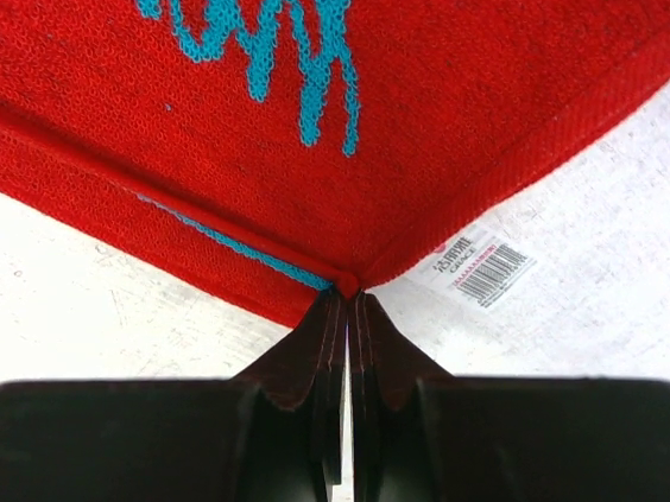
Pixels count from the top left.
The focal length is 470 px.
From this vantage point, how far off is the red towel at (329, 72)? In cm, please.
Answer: Close to 10.5cm.
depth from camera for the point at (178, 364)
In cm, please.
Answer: Estimated at 17.5cm.
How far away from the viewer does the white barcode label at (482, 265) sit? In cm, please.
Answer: It's 15.5cm away.
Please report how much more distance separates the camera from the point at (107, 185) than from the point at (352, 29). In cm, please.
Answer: 2.1cm more distance.
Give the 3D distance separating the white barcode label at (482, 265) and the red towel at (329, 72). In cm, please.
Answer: Looks like 8.4cm.
